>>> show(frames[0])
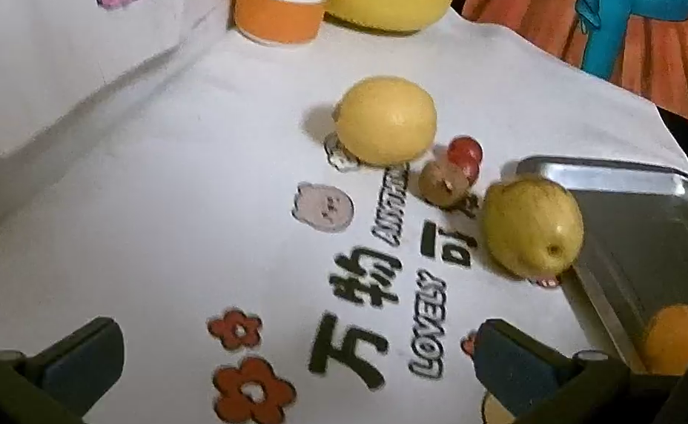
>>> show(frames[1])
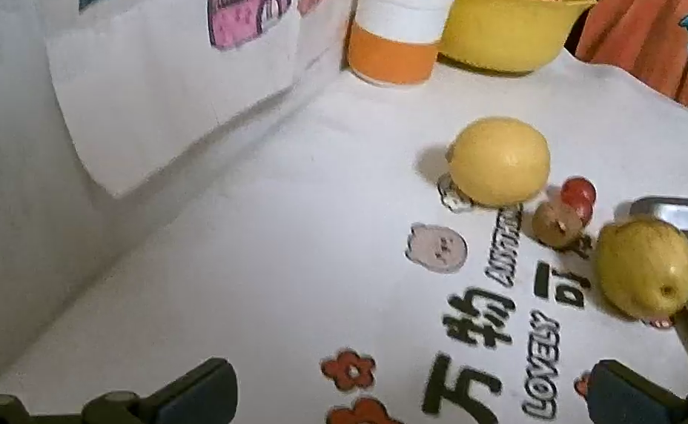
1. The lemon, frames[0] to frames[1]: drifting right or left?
right
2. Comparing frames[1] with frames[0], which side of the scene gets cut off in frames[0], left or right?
left
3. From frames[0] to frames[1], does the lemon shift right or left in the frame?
right
